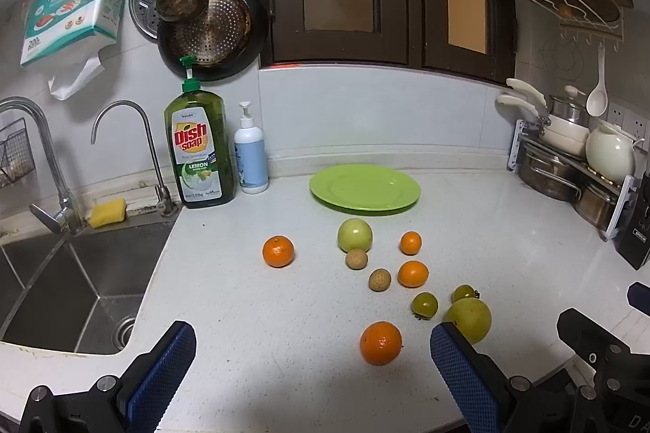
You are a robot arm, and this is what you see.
In order to be centred horizontally, the green dish soap bottle would have to be shifted to the right.
To reach the dish rack at x=525, y=132, the green apple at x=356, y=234 would have to move horizontally in the image, toward the right.
Compared with the dish rack at x=525, y=132, the green plate at x=348, y=186 sits to the left in the photo.
Vertical direction of the green dish soap bottle from the green apple in the frame: up
The way the green dish soap bottle must go, vertically in the frame, to land at the green plate at x=348, y=186 is down.
Vertical direction in the photo, the green apple to the dish rack at x=525, y=132: up.
